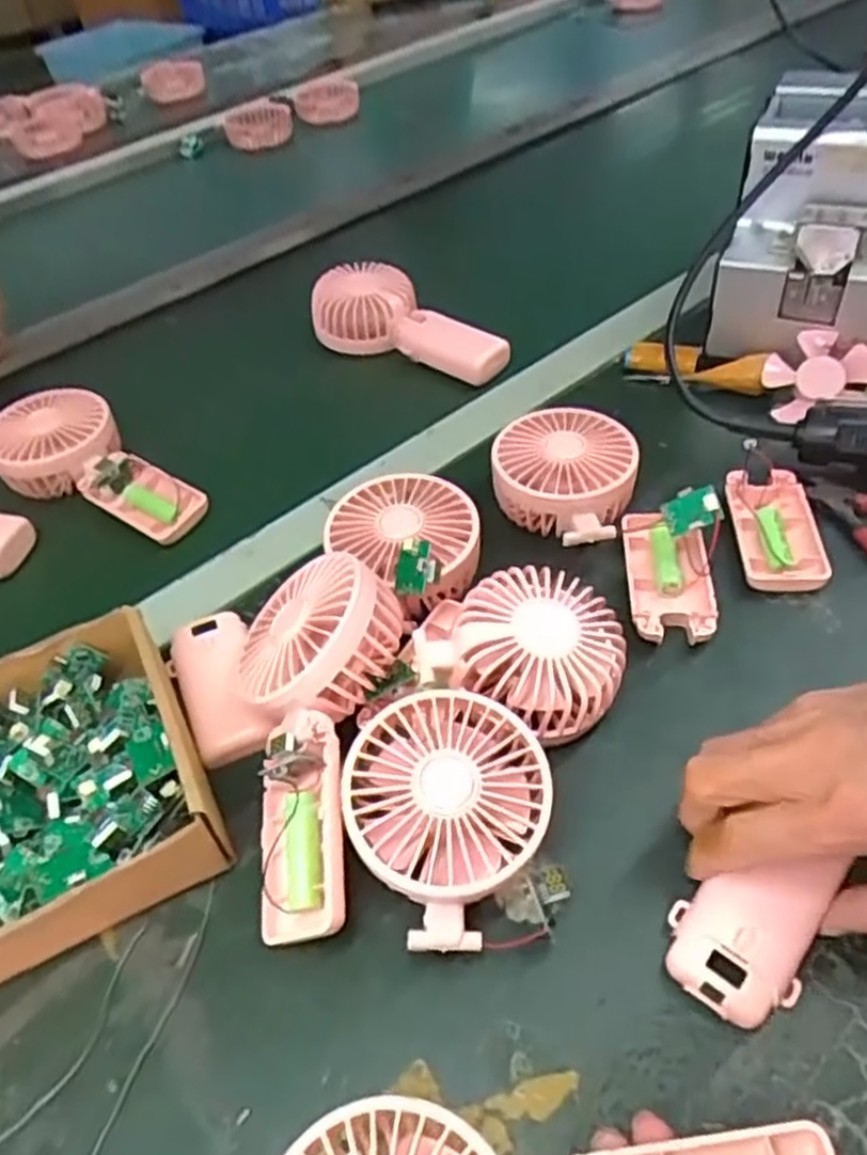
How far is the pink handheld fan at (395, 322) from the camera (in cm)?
67.9
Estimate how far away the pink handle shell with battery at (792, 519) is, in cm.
49.2
